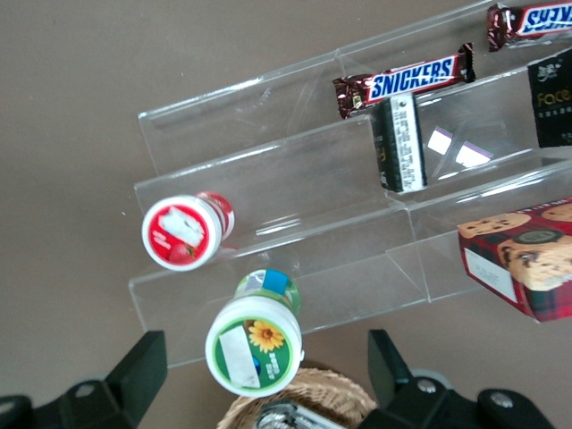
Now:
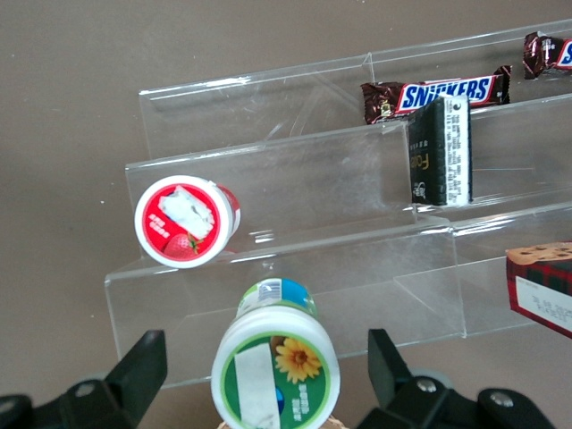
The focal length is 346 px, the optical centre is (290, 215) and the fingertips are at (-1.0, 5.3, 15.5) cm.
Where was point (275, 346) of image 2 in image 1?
[247, 327]
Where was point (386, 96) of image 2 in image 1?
[356, 88]
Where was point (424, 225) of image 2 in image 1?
[386, 211]
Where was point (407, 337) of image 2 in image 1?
[379, 307]
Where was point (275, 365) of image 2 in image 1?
[250, 340]
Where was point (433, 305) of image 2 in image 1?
[399, 277]
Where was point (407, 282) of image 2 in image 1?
[374, 261]
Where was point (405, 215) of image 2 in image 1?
[378, 198]
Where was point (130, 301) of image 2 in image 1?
[153, 297]
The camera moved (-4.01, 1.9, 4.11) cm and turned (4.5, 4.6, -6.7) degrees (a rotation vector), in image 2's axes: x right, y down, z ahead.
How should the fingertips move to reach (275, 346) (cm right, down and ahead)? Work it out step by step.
Same point in image 1: (247, 327)
Lens distortion: small
Without the rotation = (247, 327) rotated by (-4.5, -4.6, 6.7) degrees = (202, 352)
Parallax in x = 202 − 275 = -73 px
Pixels from centre = 202 − 290 = -88 px
Depth = (focal length × move right − pixels from centre × move ahead) / parallax = (346 × (-4.01) − (-88) × 4.11) / (-73) = (-1387.46 − (-361.68)) / (-73) = -1025.78 / (-73) = 14.1 cm
Right of the camera = (x − centre x) × depth / focal length = (275 − 290) × 14.1 / 346 = -0.6 cm
Down from the camera = (y − centre y) × depth / focal length = (346 − 215) × 14.1 / 346 = 5.3 cm
Offset = (right, down, depth) − fingertips = (-0.6, 5.3, 14.1) − (-1.0, 5.3, 15.5) = (0.4, 0.0, -1.4) cm
Between the fingers? yes
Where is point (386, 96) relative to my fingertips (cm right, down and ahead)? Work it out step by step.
Same point in image 1: (356, 88)
Lens distortion: small
Without the rotation = (356, 88) rotated by (-4.5, -4.6, 6.7) degrees = (339, 126)
Parallax in x = 339 − 386 = -47 px
Pixels from centre = 339 − 290 = 49 px
Depth = (focal length × move right − pixels from centre × move ahead) / parallax = (346 × (-4.01) − 49 × 4.11) / (-47) = (-1387.46 − 201.39) / (-47) = -1588.85 / (-47) = 33.8 cm
Right of the camera = (x − centre x) × depth / focal length = (386 − 290) × 33.8 / 346 = 9.4 cm
Down from the camera = (y − centre y) × depth / focal length = (96 − 215) × 33.8 / 346 = -11.6 cm
Offset = (right, down, depth) − fingertips = (9.4, -11.6, 33.8) − (-1.0, 5.3, 15.5) = (10.4, -16.9, 18.3) cm
Between the fingers? no
